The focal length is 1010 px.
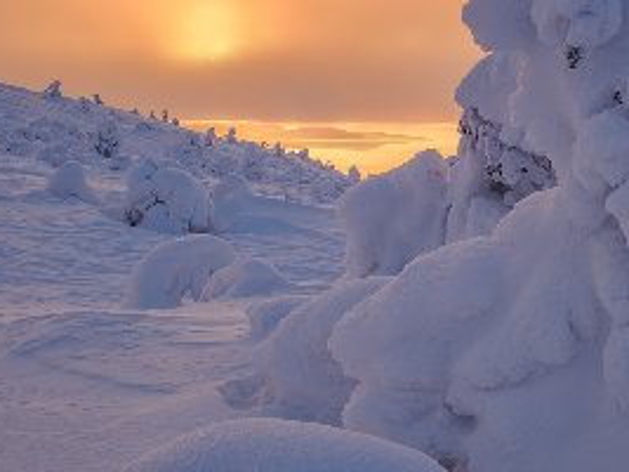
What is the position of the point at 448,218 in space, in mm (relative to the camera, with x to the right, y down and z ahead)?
(1087, -143, 8118)

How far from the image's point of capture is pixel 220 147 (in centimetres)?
4207

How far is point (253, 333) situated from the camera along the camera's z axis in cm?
709

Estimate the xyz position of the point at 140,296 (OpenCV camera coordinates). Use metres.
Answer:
(-1.91, 0.66, 11.17)

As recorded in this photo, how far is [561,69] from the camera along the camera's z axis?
4.20 m

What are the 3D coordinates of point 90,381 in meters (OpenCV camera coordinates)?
(-1.44, 0.93, 6.56)

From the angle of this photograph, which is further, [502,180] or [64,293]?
[64,293]

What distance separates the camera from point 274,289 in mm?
11638

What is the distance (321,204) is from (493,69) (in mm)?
19527

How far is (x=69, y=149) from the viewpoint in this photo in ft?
101

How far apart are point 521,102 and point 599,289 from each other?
2.96 ft

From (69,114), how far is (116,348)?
37.9 m

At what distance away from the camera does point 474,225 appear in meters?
7.49

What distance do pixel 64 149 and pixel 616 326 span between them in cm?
2757

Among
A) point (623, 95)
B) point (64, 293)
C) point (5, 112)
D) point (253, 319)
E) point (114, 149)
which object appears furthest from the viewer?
point (5, 112)

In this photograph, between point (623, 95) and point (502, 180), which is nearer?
point (623, 95)

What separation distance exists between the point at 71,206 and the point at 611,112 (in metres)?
18.1

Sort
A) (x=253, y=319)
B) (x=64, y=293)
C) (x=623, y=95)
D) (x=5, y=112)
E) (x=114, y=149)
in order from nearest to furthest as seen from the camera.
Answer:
(x=623, y=95)
(x=253, y=319)
(x=64, y=293)
(x=114, y=149)
(x=5, y=112)

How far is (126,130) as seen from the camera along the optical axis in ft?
135

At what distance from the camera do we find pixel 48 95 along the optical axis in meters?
47.0

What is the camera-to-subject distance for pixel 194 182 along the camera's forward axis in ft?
68.0

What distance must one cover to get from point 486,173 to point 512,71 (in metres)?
1.31

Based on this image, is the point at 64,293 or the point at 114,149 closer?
the point at 64,293
